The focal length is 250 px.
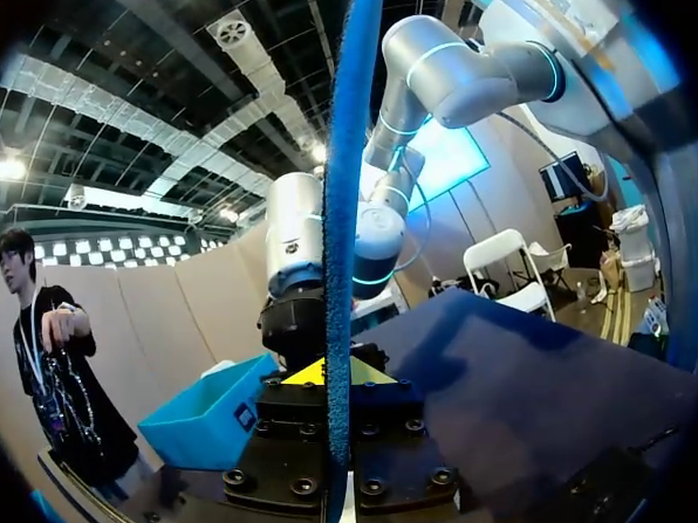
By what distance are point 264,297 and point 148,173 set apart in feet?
15.100

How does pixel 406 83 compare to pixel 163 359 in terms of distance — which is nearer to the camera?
pixel 406 83

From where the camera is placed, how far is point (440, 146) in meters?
1.509

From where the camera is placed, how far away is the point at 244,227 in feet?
24.932

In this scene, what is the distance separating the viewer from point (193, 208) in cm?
612.7

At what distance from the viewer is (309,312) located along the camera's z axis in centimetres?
19.5

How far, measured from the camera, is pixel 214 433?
318 millimetres

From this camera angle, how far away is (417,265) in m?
2.141

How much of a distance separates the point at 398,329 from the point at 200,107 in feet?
17.416

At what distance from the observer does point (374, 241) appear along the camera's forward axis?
0.343m

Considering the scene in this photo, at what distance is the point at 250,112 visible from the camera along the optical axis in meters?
4.140

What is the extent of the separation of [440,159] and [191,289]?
8.513 feet

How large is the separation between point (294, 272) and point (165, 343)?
2.225 m

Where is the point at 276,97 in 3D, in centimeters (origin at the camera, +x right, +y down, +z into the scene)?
(-143.7, -335.4, 409.5)

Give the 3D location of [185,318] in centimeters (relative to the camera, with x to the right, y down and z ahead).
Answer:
(-164.0, 57.8, 205.5)

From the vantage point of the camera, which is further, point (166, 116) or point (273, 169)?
point (273, 169)

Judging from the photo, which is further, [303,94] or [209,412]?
[303,94]

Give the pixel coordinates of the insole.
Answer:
[341,211]
